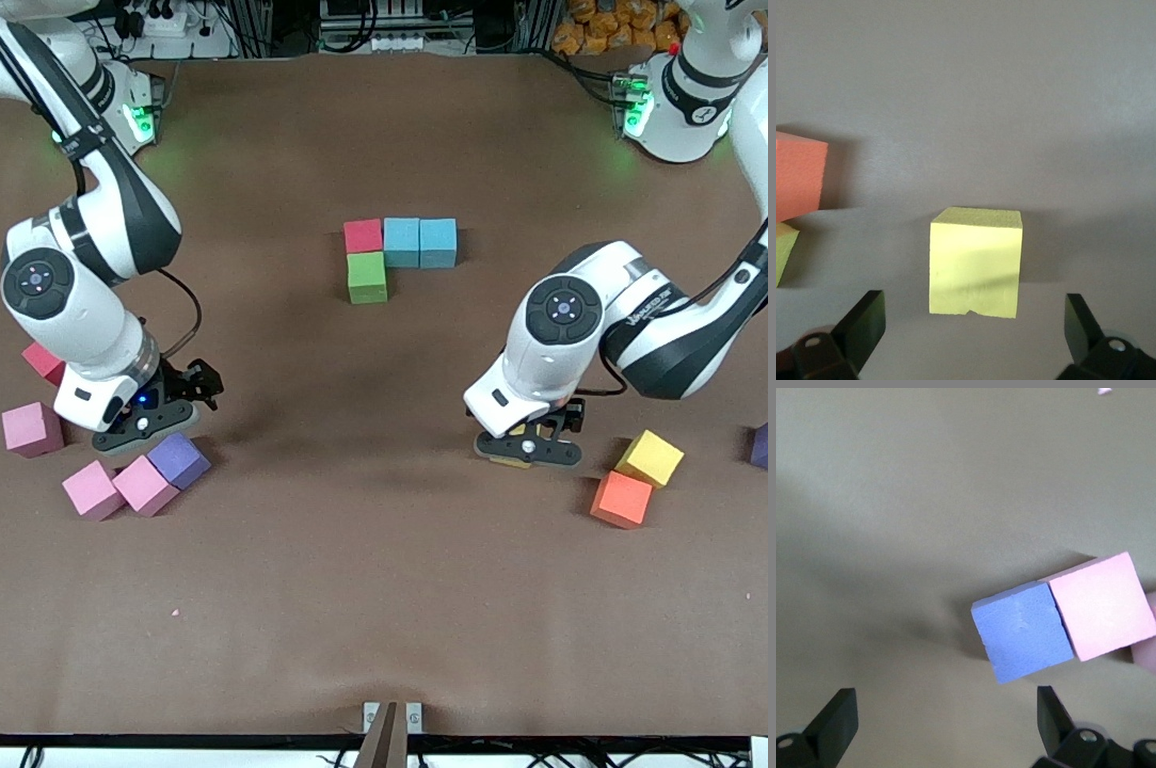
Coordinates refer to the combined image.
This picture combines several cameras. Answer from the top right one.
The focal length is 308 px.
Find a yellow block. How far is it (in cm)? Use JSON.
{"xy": [977, 261], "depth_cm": 19.9}
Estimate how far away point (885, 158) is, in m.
0.253
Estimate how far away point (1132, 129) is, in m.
0.240
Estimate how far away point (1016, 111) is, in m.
0.243
